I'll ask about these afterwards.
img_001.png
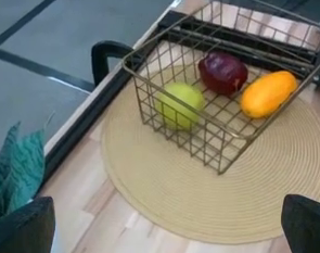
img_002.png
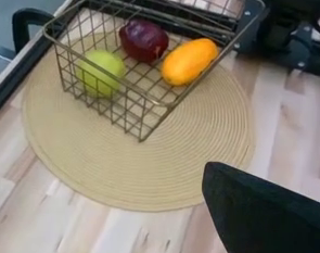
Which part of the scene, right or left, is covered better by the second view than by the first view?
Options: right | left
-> right
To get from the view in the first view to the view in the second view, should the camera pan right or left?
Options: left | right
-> right
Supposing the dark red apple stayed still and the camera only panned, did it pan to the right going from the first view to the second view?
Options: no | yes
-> yes
